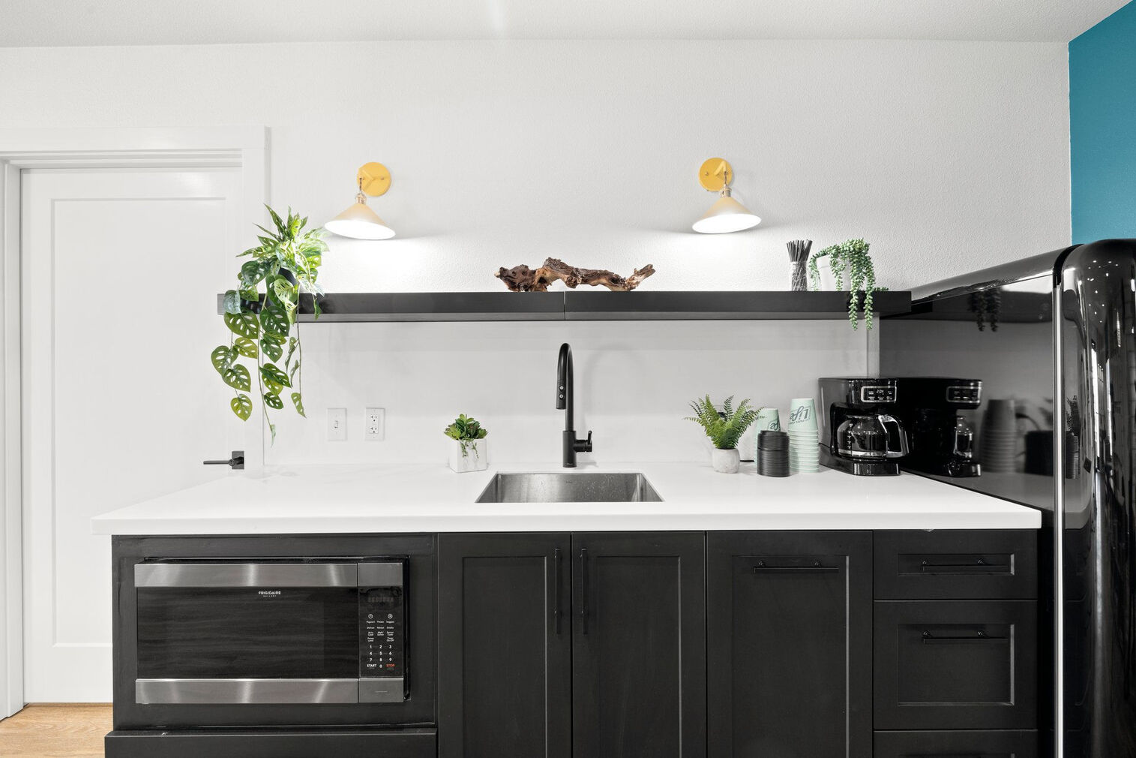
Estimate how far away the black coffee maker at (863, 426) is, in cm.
172.5
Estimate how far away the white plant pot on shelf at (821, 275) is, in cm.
198.6
